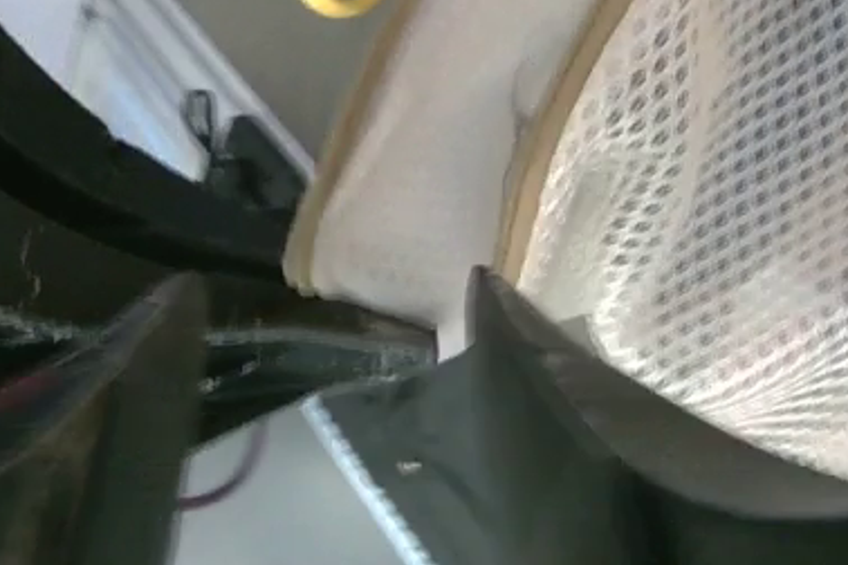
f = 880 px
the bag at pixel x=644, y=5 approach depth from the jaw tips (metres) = 0.048
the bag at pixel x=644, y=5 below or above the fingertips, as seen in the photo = above
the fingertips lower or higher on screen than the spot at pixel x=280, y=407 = higher
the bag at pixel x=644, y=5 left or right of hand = right
